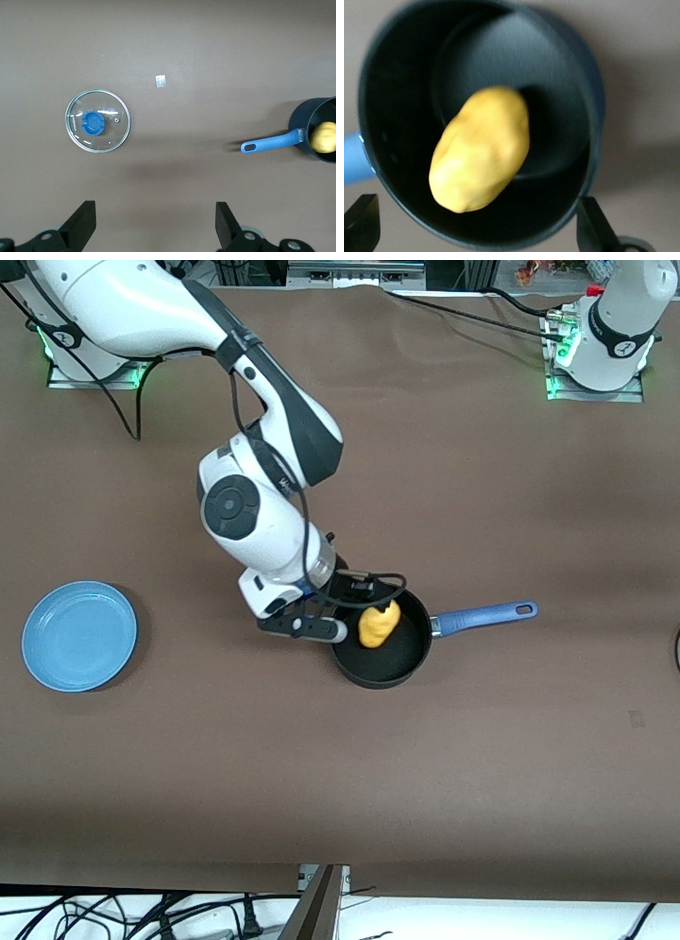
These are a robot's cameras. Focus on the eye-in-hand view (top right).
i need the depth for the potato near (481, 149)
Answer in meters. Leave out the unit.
0.212
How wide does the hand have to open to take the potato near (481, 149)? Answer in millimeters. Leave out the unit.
56
